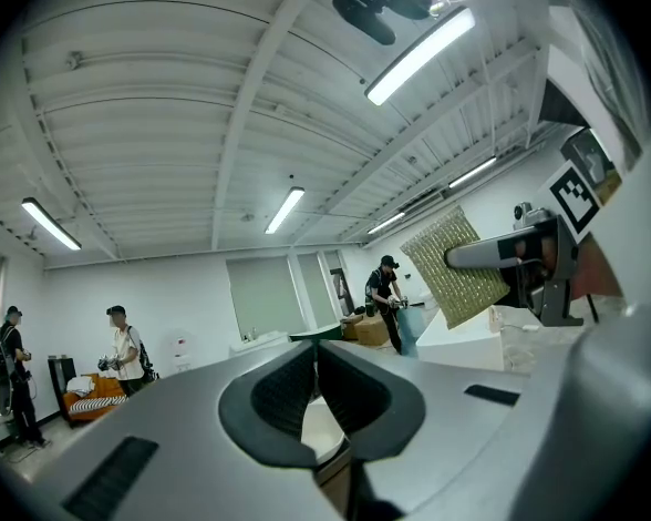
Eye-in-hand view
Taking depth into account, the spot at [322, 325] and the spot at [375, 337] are 1.42 m apart.
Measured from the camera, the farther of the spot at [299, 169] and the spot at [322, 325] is the spot at [322, 325].
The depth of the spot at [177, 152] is 1.09 m.
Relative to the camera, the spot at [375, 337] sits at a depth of 3.25 m.
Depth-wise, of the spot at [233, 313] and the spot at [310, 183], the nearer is the spot at [310, 183].
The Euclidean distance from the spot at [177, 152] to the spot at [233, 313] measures 2.80 m.
